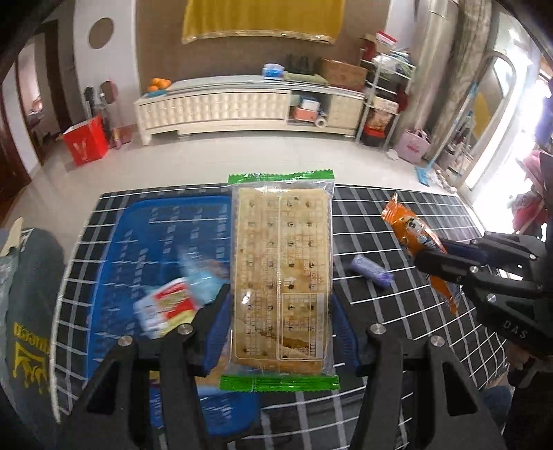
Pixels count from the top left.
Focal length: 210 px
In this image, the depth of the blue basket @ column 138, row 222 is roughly 24.4 centimeters.
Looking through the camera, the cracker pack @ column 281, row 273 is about 11.1 centimeters away.
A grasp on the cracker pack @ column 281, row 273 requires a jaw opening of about 5.3 centimeters.
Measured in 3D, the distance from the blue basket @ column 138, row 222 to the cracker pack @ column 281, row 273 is 23.7 centimeters.
